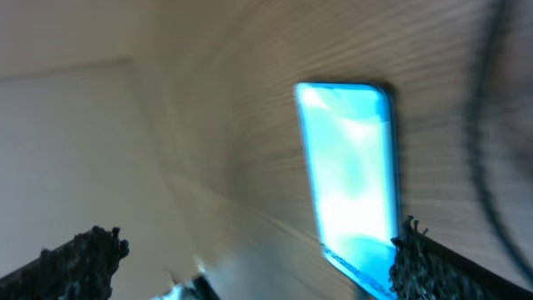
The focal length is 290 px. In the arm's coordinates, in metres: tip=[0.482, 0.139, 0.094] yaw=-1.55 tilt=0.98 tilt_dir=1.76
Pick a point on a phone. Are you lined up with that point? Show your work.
Phone: pixel (346, 110)
Spot straight below the gripper: (419, 152)
Offset right in the picture ≈ -0.040 m
Offset up in the picture ≈ 0.009 m
Picture right, in the arm's axes = (cos(yaw), sin(yaw)) = (cos(-1.55), sin(-1.55)) = (0.021, -1.000)
Picture up, in the arm's axes = (-sin(yaw), cos(yaw)) = (1.000, 0.021)
Move = offset right × picture right + offset up × picture up = -0.040 × (0.021, -1.000) + 0.009 × (1.000, 0.021) = (0.008, 0.040) m
Target = tip + move = (0.482, 0.139) + (0.008, 0.040) = (0.490, 0.179) m
Length of the move = √(0.008² + 0.040²) = 0.041 m
Lined up (within 0.02 m)? 0.041 ≥ 0.02, so no
